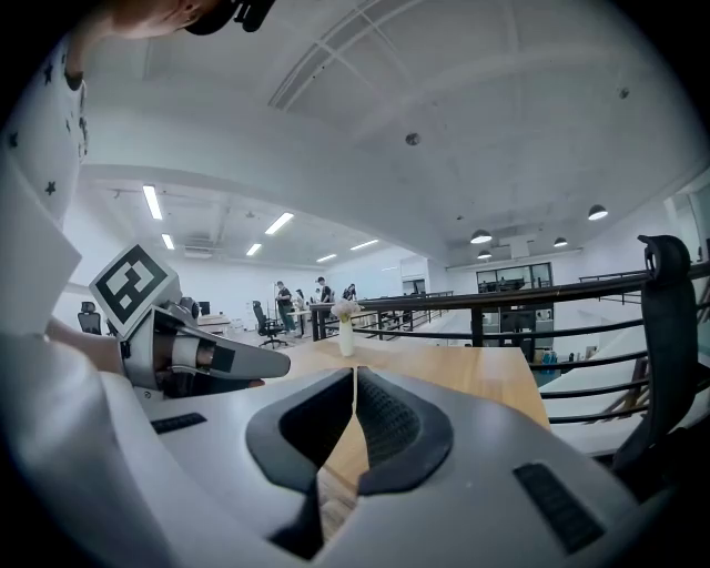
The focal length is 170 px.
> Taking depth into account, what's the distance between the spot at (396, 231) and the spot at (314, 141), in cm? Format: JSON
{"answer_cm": 215.6}
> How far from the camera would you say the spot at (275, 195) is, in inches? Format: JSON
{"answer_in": 63.7}
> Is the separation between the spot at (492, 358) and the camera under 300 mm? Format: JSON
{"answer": false}
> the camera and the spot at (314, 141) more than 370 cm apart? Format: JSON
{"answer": false}
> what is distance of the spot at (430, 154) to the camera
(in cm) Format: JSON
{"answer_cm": 241.9}
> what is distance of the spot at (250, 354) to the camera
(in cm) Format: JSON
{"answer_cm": 12.5}
